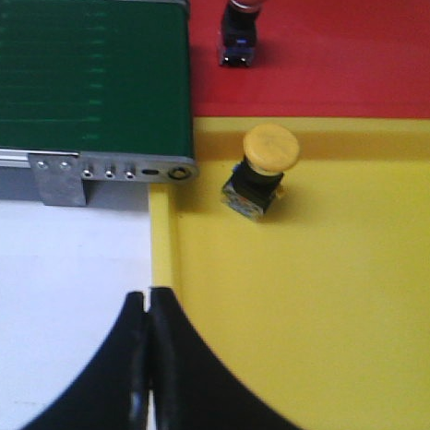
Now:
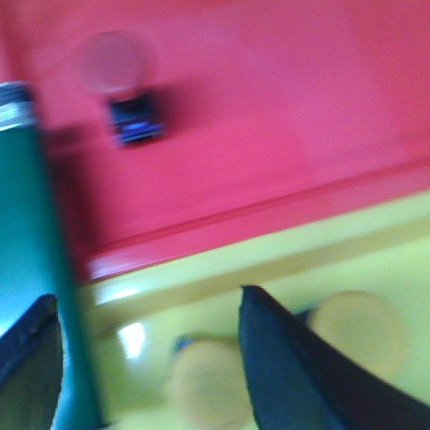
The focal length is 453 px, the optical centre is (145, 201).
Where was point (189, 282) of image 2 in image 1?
hidden
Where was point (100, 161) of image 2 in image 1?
[204, 70]
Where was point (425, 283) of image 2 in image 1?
[413, 186]
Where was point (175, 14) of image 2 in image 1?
[271, 5]
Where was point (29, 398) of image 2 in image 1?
on the gripper
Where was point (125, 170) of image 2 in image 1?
[221, 78]
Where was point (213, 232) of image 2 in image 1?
[280, 109]
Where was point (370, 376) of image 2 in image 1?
on the gripper
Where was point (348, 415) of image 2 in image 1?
on the gripper
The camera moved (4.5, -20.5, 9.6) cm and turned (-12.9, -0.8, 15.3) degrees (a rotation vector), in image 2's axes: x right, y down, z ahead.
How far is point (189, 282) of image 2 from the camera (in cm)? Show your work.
Match in image 1: hidden, so can't triangulate
Depth by eye ~ 25.0 cm
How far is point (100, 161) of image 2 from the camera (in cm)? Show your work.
Match in image 1: (204, 70)
Lens distortion: small
Corrected for the turn = (204, 70) rotated by (12.9, 0.8, -15.3) degrees = (162, -63)
Shift in y = -63 - 161 = -224 px
Pixels from centre = -63 - 201 = -264 px
Depth = (focal length * move down - pixels from centre * move ahead) / shift = (453 * (-20.5) - (-264) * 9.6) / (-224) = (-9286.5 - (-2534.4)) / (-224) = -6752.1 / (-224) = 30.1 cm
